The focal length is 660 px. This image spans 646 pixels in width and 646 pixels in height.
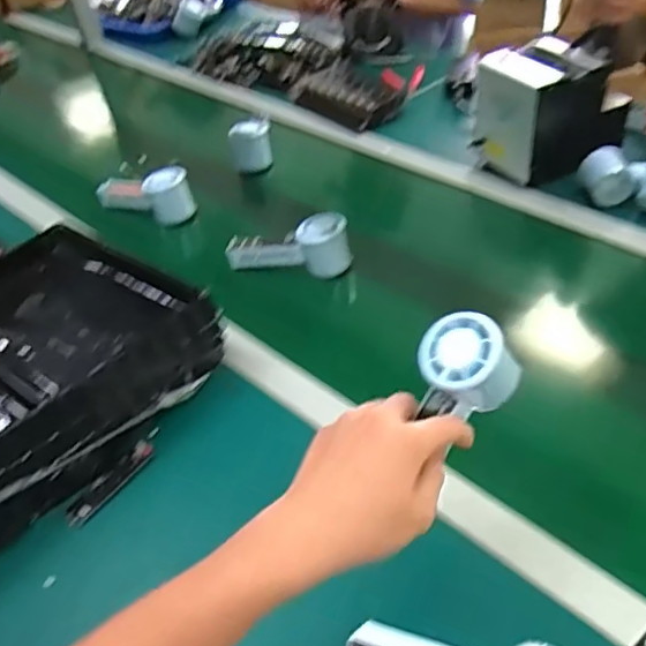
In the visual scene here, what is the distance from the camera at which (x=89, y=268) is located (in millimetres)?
807

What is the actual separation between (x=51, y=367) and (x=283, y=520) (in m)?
0.42

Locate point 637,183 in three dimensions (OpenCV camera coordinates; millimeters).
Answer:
(401, -177, 824)

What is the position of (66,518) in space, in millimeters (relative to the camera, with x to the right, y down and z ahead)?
(-224, 173, 594)

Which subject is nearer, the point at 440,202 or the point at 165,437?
the point at 165,437

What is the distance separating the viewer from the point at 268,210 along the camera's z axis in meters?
1.10

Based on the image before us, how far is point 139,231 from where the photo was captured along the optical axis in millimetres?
997

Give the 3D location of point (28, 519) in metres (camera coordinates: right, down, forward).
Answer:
(-0.261, 0.176, 0.604)

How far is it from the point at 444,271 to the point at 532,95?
3.339ft

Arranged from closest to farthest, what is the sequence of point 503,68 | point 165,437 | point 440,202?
1. point 165,437
2. point 503,68
3. point 440,202

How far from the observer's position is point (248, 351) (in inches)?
28.42

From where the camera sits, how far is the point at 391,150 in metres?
1.04

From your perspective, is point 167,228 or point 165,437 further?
point 167,228

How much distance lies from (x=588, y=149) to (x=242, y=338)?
0.55 metres

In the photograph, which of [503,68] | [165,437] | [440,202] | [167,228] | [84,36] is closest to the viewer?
[165,437]

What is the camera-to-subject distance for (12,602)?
1.851 feet

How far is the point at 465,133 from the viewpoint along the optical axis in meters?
1.06

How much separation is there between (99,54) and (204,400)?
117.6cm

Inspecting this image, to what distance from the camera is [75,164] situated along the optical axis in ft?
5.81

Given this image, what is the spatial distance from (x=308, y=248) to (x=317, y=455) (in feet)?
1.45

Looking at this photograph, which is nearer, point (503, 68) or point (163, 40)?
point (503, 68)

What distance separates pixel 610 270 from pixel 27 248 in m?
0.93

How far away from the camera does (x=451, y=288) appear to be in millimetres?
1852
